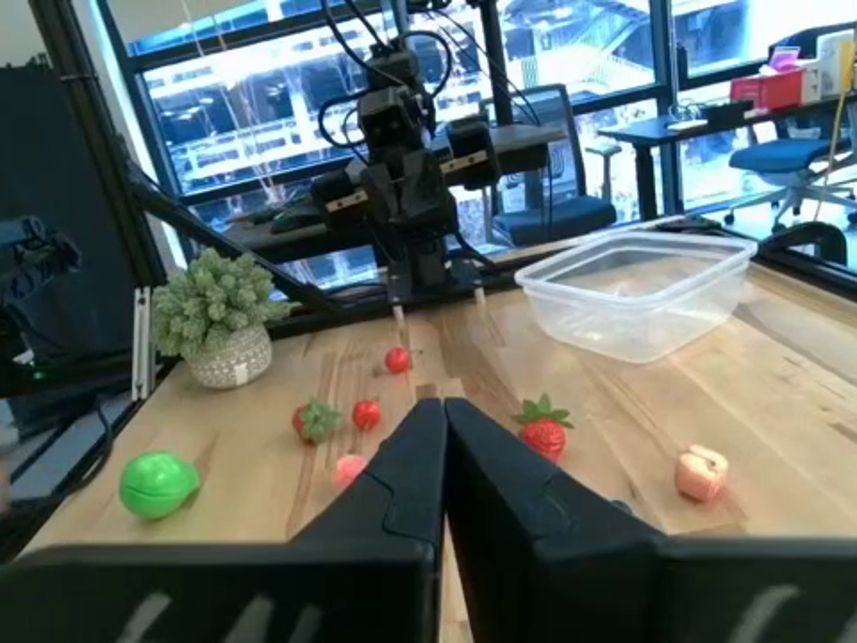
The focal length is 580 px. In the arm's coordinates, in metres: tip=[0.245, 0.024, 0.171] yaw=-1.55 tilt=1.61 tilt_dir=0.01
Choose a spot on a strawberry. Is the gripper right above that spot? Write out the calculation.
Strawberry: at (547, 427)
Where the gripper would land: below the image
Offset right in the image ≈ 0.063 m
Offset up in the image ≈ 0.254 m
Image right, in the arm's axes = (cos(yaw), sin(yaw)) = (cos(-1.55), sin(-1.55)) = (0.021, -1.000)
Image up, in the arm's axes = (-sin(yaw), cos(yaw)) = (1.000, 0.021)
Move = offset right · image right + offset up · image up = 0.063 · (0.021, -1.000) + 0.254 · (1.000, 0.021) = (0.255, -0.058) m
New position = tip + move = (0.245, 0.024) + (0.255, -0.058) = (0.500, -0.034) m
Distance to move = √(0.255² + (-0.058)²) = 0.262 m
Lined up (within 0.02 m)? 0.262 ≥ 0.02, so no
